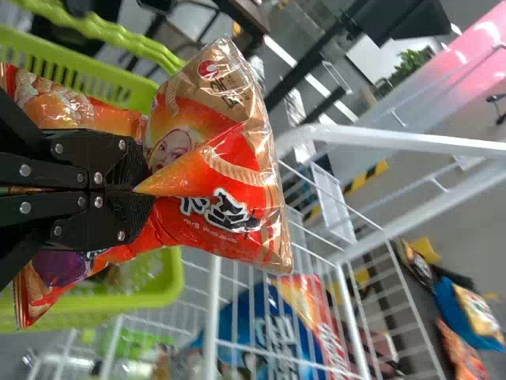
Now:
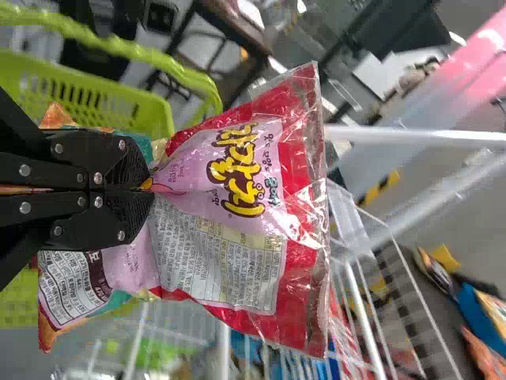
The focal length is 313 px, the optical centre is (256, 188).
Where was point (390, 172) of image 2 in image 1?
[378, 160]
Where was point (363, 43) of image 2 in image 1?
[362, 27]
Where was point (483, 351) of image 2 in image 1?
[456, 343]
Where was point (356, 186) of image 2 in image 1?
[344, 172]
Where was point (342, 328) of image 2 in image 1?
[331, 334]
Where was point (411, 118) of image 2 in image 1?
[403, 109]
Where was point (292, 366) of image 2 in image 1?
[278, 376]
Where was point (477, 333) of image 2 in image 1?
[452, 326]
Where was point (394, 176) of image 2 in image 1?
[383, 165]
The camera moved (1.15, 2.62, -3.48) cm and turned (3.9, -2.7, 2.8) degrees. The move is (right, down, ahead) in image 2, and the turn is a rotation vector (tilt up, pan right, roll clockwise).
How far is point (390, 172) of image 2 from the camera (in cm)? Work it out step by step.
Same point in image 1: (378, 160)
Lens distortion: small
Without the rotation = (378, 160) rotated by (-3.9, 2.7, -2.8) degrees = (394, 175)
Disparity in x = 394 - 390 = 4 px, too small to triangulate
Depth by eye ~ 196.0 cm
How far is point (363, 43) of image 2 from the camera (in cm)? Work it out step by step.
Same point in image 1: (362, 27)
Lens distortion: small
Without the rotation = (362, 27) rotated by (-3.9, 2.7, -2.8) degrees = (368, 46)
Disparity in x = 368 - 363 = 5 px, too small to triangulate
Depth by eye ~ 160.5 cm
